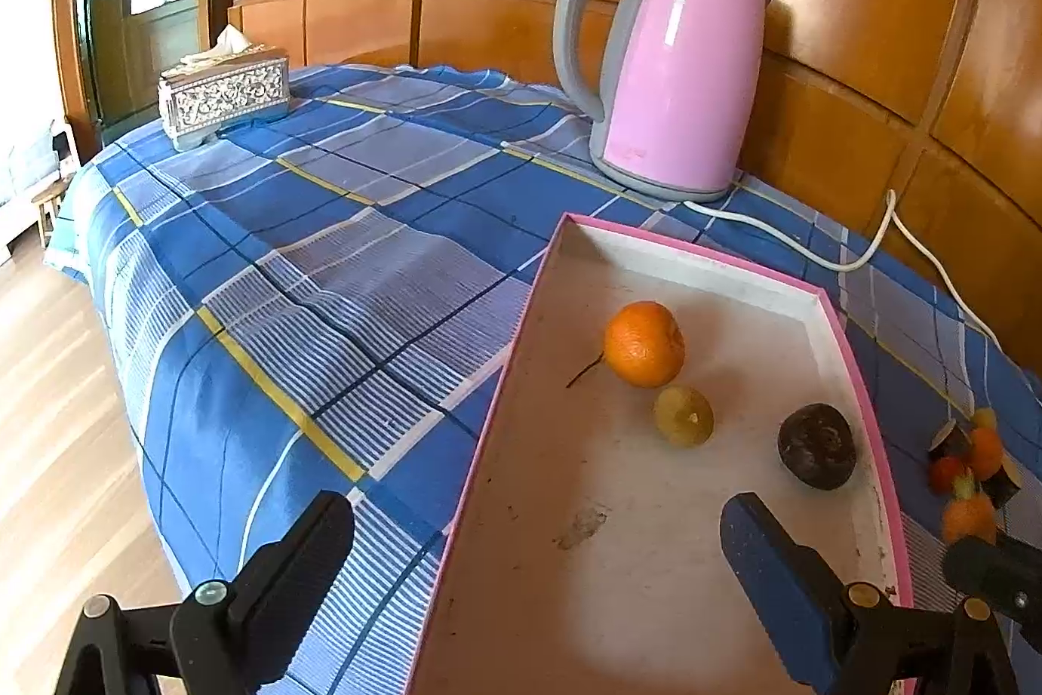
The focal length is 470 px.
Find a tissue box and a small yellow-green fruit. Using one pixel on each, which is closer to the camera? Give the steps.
Tissue box: at (225, 92), depth: about 39.4 cm
Small yellow-green fruit: at (683, 416), depth: about 19.2 cm
Depths: 19.2 < 39.4
Answer: small yellow-green fruit
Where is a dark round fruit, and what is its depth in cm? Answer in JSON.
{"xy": [817, 447], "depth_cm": 18.7}
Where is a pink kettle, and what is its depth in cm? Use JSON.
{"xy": [676, 62], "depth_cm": 30.5}
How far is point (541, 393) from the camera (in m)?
0.215
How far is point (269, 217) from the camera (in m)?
0.304
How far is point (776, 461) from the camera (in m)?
0.204
